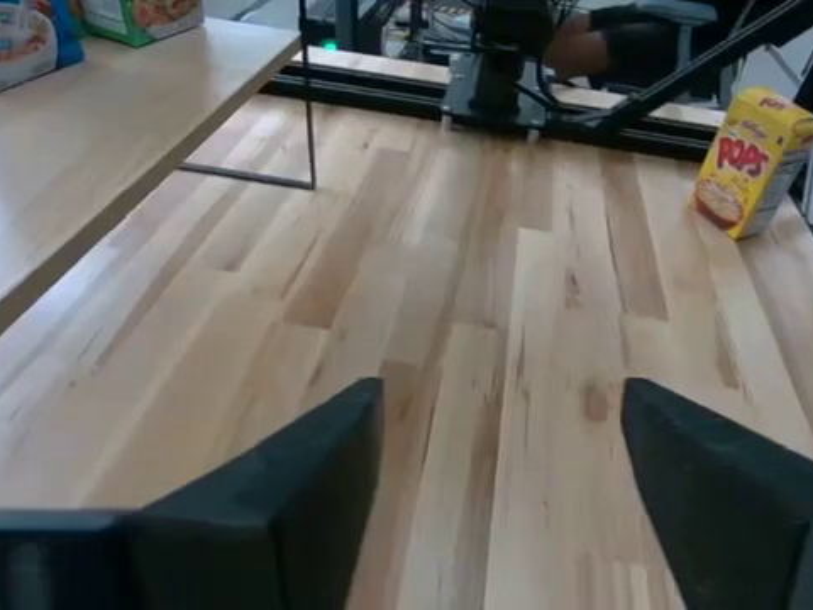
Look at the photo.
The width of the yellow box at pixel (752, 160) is eighty-three millimetres.
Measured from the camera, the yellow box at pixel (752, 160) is five hundred fifteen millimetres away.
